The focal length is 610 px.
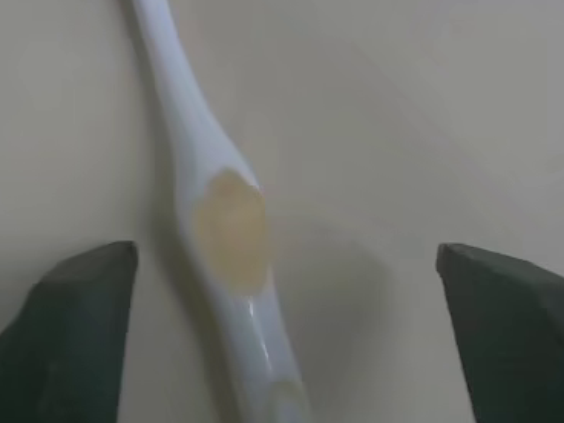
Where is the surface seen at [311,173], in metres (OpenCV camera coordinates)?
(0.005, -0.007, 0.111)

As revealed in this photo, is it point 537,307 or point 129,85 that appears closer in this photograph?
point 537,307

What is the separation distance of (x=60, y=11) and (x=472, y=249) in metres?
0.081

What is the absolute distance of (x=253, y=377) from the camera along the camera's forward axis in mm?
94

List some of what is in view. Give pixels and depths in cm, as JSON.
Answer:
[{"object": "toothbrush", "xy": [221, 242], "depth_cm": 9.7}]

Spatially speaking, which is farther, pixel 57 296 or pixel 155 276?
pixel 155 276

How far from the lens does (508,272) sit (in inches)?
3.25

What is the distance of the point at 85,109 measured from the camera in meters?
0.102

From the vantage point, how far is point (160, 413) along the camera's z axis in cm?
9.4

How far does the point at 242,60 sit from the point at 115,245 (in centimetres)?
4.2

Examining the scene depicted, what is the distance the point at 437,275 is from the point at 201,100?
0.053 metres

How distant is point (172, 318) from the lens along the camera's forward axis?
9.8 cm

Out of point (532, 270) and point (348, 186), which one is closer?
point (532, 270)

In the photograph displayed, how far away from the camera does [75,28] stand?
0.344ft

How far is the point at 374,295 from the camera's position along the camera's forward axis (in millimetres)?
108

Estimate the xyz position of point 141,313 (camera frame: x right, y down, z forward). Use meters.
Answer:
(-0.023, 0.016, 0.097)

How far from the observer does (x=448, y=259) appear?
10.0 cm

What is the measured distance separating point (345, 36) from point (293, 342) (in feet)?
0.196
